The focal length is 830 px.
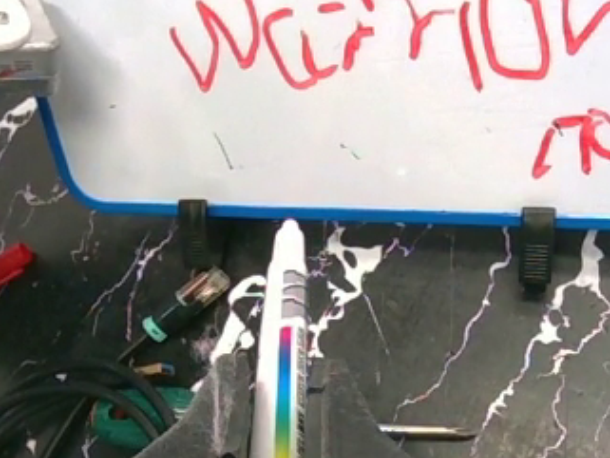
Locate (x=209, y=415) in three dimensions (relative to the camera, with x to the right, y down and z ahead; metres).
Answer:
(-0.012, 0.025, 0.108)

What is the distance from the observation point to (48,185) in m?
0.444

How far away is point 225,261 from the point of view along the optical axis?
0.393m

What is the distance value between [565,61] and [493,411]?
138 mm

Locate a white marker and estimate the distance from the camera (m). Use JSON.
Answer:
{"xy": [284, 299], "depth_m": 0.181}

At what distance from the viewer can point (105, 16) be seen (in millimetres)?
345

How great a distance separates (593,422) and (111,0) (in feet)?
0.839

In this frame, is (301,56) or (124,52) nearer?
(301,56)

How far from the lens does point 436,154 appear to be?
33.1 cm

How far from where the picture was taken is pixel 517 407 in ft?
1.069

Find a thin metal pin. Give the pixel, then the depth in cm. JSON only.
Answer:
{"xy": [424, 430], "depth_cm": 33.0}

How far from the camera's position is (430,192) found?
1.116 ft

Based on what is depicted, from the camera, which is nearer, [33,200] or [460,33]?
[460,33]

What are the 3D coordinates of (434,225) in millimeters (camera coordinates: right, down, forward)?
(58, -1, 370)

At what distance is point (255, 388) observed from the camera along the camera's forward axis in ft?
0.402

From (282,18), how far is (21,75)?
0.340 feet

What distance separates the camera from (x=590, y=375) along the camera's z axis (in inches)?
12.71

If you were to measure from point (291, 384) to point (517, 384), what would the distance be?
0.225 m

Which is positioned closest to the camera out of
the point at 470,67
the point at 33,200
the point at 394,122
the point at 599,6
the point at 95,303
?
the point at 599,6
